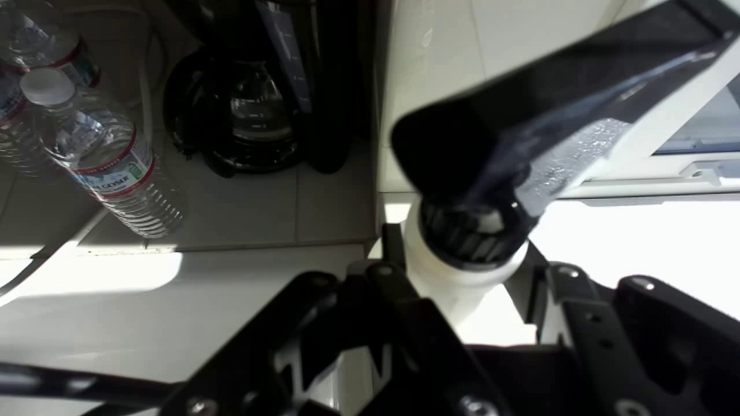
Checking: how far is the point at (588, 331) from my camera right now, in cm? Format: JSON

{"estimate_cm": 9.2}

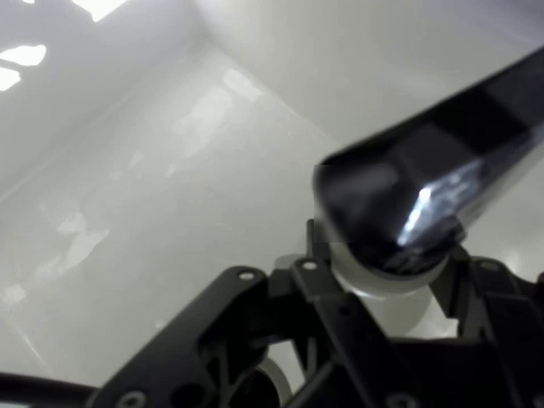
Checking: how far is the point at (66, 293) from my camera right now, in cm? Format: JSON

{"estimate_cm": 46.8}

